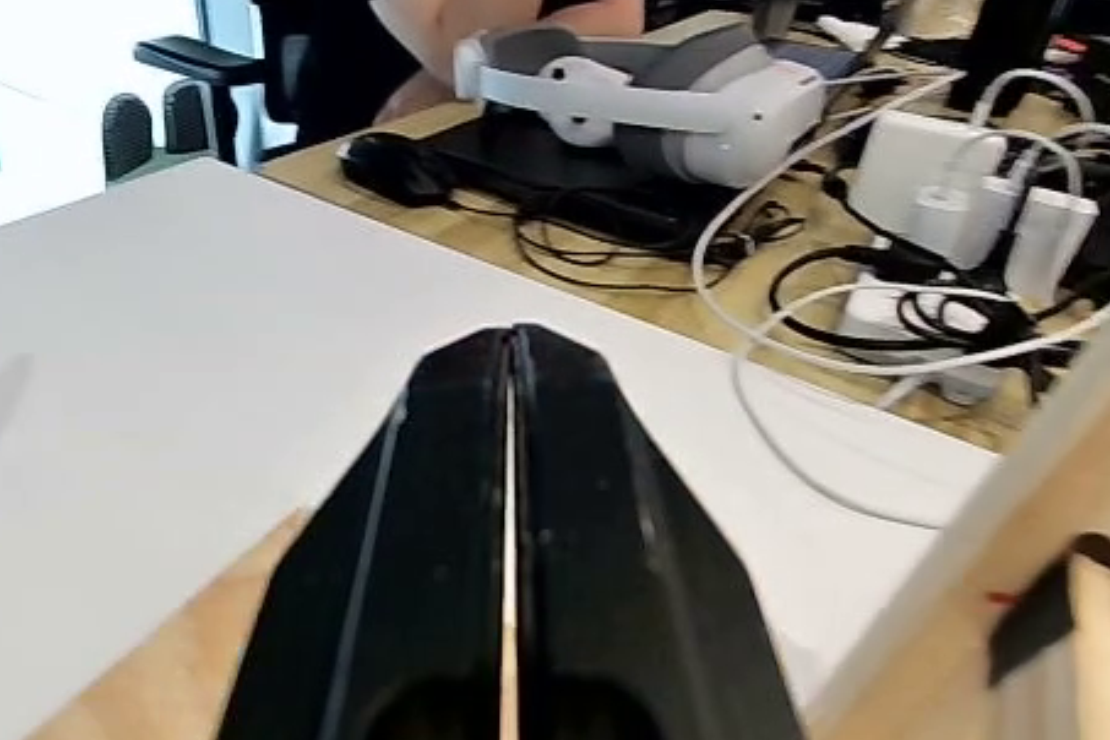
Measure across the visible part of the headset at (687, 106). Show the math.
Actual size ≈ 23.8 cm
Edge pixels: (508, 106), (824, 106)
Size in the image = 824 - 508 = 316 px
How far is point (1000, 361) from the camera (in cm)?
38.8
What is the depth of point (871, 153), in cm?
51.3
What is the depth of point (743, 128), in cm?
50.3
